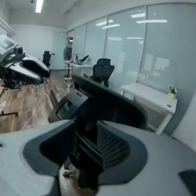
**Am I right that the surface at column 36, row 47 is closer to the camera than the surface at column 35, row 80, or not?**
No.

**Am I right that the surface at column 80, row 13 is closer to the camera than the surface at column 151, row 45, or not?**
No.

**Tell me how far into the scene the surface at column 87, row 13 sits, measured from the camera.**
Approximately 203 centimeters.

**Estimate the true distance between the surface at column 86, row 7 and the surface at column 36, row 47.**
Approximately 280 centimeters.

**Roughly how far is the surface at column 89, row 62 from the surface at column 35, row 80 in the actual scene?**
Approximately 278 centimeters.

